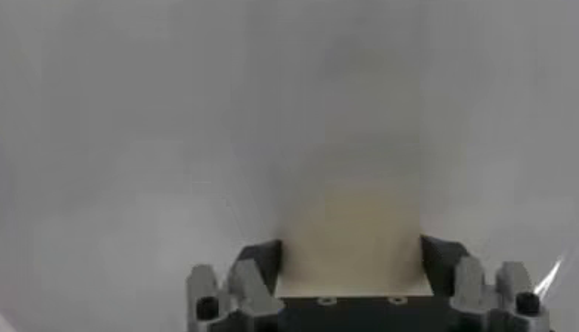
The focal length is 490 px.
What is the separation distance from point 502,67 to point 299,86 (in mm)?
110

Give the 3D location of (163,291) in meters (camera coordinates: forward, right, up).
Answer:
(0.224, -0.055, -0.055)

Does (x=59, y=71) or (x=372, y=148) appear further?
(x=372, y=148)

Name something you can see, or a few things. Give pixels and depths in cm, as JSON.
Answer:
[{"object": "plate", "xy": [149, 81], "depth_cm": 20.8}]

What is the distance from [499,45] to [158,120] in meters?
0.17

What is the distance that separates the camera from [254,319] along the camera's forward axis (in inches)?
6.00

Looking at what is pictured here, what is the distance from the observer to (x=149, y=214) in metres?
0.21

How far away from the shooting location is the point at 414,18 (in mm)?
233

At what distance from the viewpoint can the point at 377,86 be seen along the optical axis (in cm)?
23.5

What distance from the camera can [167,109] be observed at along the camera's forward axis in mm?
211

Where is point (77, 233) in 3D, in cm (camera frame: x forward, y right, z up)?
(20.5, -8.5, -2.7)

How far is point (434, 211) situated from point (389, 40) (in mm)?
91

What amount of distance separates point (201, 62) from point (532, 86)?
6.77 inches

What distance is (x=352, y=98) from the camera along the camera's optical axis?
9.17 inches

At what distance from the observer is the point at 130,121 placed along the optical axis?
0.21 meters

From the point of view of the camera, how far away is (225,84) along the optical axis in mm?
218

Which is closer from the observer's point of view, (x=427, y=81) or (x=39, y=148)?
(x=39, y=148)
